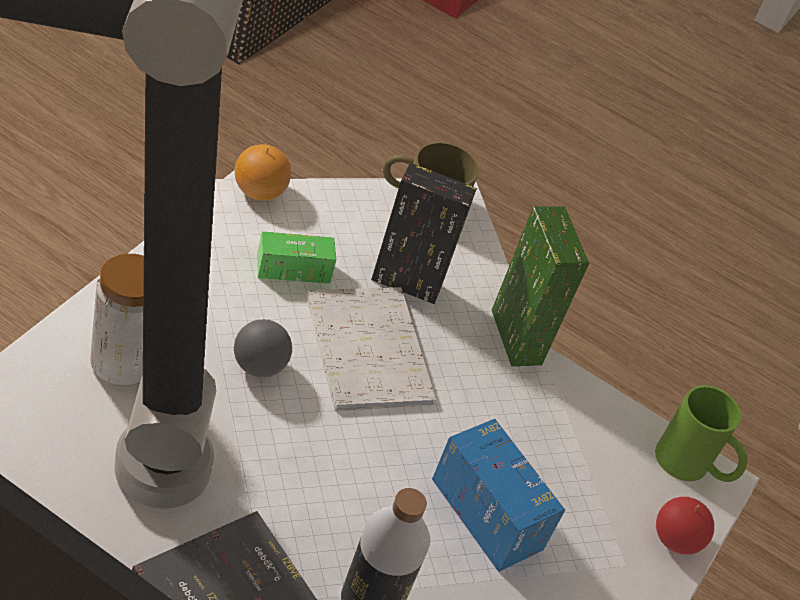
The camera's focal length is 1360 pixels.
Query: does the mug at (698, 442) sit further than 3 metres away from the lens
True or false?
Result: false
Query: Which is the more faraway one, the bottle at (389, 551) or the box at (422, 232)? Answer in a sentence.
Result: That's the box.
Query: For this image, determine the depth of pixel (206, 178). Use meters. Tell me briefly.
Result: Looks like 1.12 metres.
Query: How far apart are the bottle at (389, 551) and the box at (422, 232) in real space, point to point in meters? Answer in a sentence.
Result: They're about 0.48 metres apart.
